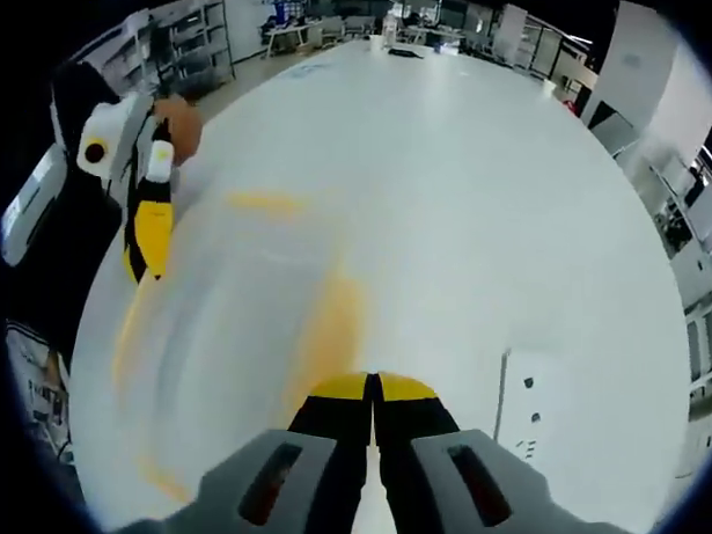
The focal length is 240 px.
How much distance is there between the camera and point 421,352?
0.179 m

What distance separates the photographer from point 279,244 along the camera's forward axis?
0.763ft

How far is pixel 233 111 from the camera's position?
42.7 centimetres

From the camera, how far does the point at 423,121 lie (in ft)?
1.190

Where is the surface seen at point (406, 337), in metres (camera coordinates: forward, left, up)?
(0.185, -0.040, -0.056)

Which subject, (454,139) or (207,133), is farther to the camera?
(207,133)

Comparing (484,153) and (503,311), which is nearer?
(503,311)

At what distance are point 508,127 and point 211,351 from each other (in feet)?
2.028

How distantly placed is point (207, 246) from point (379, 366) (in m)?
0.216

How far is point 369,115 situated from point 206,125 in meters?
0.367

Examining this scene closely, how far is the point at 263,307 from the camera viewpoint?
200mm

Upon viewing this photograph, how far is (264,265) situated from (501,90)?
884 mm

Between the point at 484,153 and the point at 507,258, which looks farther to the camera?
the point at 484,153

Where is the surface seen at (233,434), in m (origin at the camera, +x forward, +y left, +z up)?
(0.145, 0.103, -0.135)

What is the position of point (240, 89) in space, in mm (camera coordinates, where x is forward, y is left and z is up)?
(2623, 1790, 2619)

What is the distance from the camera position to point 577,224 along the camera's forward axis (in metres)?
0.247

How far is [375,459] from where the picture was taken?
0.138 meters

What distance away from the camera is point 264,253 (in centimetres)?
22.8

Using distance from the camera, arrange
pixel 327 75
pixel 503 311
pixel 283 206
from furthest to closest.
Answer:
pixel 327 75, pixel 283 206, pixel 503 311

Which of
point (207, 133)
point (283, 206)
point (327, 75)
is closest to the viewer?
point (283, 206)

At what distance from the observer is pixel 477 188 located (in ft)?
0.895

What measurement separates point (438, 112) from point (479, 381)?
1.500ft

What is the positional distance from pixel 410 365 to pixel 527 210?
0.819 feet
